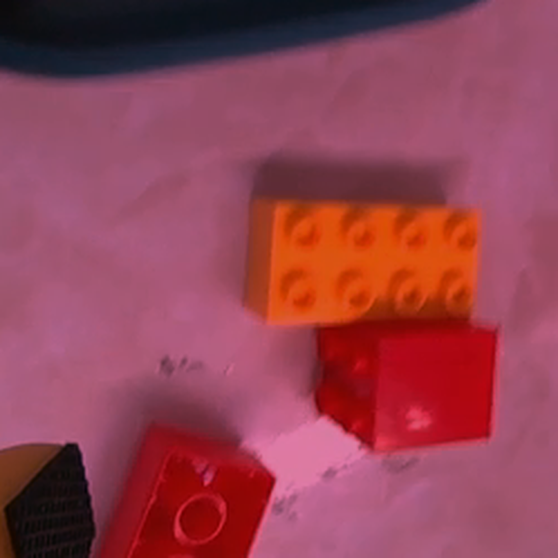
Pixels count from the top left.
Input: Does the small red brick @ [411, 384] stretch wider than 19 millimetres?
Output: yep
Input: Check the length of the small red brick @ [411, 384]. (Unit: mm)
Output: approx. 50 millimetres
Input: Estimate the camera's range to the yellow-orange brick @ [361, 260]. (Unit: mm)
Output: approx. 237 millimetres
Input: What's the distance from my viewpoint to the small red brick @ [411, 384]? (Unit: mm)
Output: approx. 233 millimetres
